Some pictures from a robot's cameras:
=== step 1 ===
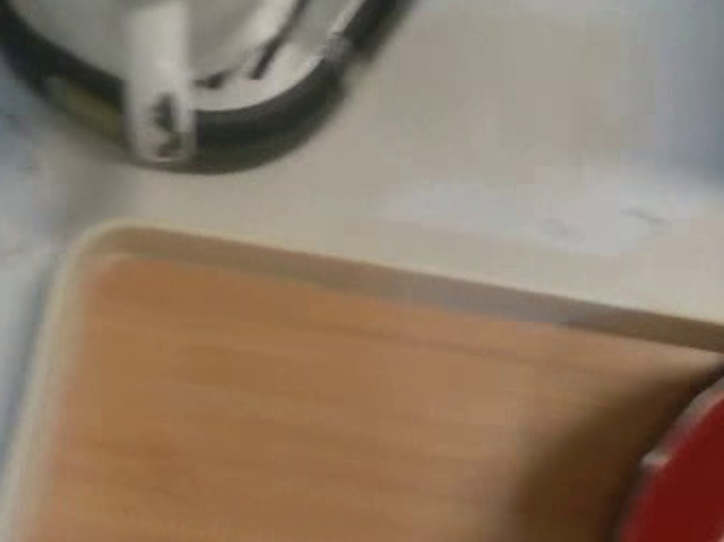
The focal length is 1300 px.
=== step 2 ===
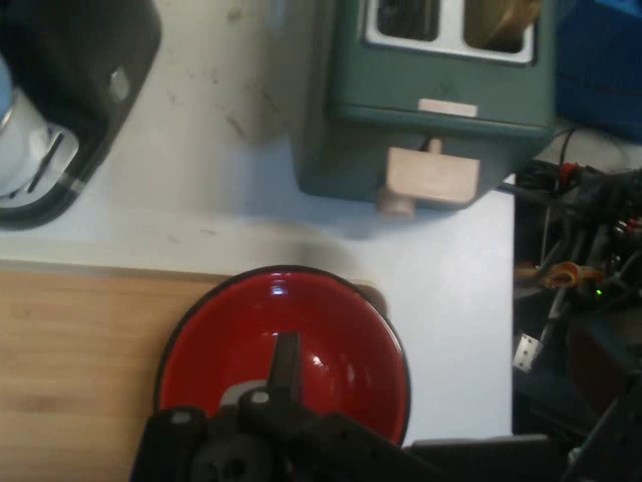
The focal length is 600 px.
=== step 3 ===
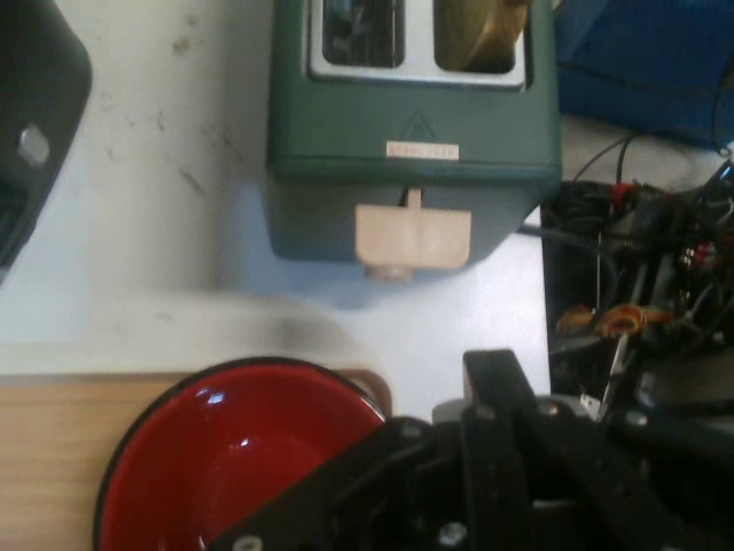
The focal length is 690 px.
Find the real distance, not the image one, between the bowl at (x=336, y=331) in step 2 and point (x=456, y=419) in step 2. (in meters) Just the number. 0.115
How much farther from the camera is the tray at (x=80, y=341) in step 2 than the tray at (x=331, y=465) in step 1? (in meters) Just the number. 0.058
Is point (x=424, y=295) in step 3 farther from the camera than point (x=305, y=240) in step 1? yes
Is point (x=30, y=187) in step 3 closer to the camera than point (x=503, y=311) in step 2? yes
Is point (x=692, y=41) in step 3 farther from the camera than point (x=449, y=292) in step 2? yes
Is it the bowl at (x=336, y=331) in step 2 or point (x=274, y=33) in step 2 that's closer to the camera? bowl at (x=336, y=331) in step 2
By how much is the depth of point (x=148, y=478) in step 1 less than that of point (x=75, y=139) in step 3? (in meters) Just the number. 0.081
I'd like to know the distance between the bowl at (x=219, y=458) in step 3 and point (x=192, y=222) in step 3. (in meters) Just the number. 0.144
